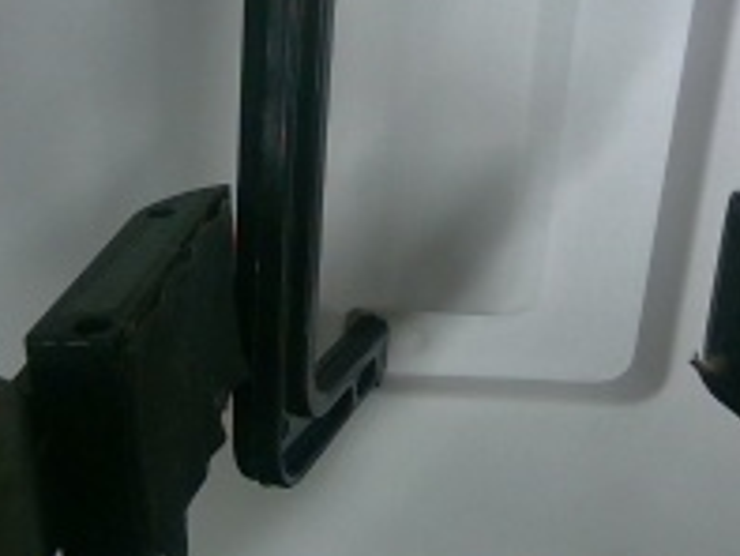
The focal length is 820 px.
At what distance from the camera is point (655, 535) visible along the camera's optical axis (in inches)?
6.54

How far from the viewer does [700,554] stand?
0.551 feet

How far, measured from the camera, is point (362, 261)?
0.146m

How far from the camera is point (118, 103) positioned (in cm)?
14.5

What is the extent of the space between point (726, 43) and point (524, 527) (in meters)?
0.099

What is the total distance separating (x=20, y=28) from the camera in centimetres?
13.9

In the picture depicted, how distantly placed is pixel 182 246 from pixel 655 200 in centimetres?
9.4

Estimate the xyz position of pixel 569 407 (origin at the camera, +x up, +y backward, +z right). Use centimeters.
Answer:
(-2.5, -15.6, 3.8)

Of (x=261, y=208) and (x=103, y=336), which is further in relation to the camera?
(x=261, y=208)

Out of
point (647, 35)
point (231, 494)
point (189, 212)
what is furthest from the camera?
point (231, 494)

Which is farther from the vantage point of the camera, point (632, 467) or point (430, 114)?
point (632, 467)

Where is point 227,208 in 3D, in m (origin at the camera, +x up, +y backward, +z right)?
(0.008, -0.095, -0.016)

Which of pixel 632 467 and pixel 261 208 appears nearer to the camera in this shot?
pixel 261 208

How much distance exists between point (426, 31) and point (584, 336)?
0.063 metres

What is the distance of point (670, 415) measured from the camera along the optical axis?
0.517ft

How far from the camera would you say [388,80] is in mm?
137

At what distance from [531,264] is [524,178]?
16mm

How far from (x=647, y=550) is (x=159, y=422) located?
0.126m

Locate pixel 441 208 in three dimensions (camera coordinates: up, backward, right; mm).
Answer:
(12, -144, 13)

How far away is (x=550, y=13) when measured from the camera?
0.440 feet

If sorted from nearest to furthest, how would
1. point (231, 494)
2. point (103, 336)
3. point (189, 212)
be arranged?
point (103, 336), point (189, 212), point (231, 494)

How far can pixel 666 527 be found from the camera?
166mm

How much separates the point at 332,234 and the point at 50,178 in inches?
2.09
